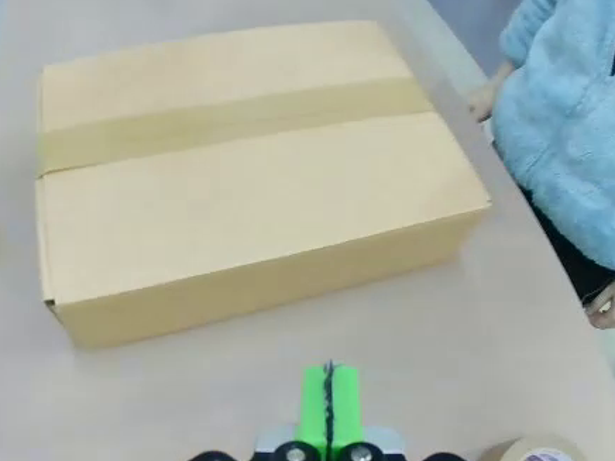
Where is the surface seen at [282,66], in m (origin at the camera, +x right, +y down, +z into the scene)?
(-0.022, -0.152, 0.450)

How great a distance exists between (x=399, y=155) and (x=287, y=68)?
0.442ft

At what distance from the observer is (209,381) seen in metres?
0.394

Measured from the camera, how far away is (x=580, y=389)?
437 millimetres

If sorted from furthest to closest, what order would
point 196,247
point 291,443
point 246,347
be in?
1. point 246,347
2. point 196,247
3. point 291,443

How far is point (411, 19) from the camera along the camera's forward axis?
2232mm

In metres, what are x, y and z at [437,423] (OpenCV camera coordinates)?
(0.114, 0.166, 0.403)

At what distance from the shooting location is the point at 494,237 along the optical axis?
0.514 metres

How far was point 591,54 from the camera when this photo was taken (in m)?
0.540

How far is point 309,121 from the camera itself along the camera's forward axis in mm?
416

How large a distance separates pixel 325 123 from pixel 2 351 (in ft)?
1.131

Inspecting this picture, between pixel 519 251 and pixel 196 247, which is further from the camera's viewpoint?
pixel 519 251

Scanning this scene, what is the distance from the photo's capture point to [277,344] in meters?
0.419

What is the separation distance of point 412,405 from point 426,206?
170mm

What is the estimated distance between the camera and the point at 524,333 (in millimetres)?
461

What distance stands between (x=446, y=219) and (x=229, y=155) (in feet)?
0.585

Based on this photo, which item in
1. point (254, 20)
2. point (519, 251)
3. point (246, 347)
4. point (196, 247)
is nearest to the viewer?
point (196, 247)

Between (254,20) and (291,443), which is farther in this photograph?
(254,20)

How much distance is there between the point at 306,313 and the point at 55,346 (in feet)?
0.731

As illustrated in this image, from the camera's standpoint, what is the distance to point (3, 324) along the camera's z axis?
386 millimetres

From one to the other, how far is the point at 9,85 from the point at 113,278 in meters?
0.384

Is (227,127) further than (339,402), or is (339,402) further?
(227,127)

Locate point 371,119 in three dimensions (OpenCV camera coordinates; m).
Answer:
(0.056, -0.097, 0.429)
